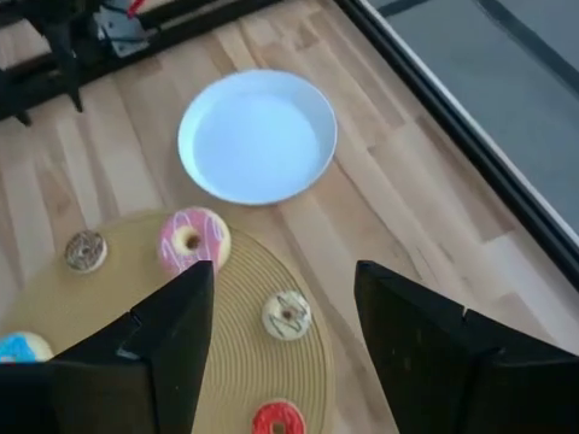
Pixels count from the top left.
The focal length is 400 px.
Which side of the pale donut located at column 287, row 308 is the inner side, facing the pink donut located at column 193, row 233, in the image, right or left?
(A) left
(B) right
A
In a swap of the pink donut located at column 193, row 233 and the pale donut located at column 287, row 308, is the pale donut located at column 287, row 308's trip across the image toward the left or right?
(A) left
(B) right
A
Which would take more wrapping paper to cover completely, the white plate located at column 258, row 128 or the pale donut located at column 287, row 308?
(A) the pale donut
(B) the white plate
B
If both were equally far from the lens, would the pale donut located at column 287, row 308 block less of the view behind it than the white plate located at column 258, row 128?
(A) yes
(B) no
A
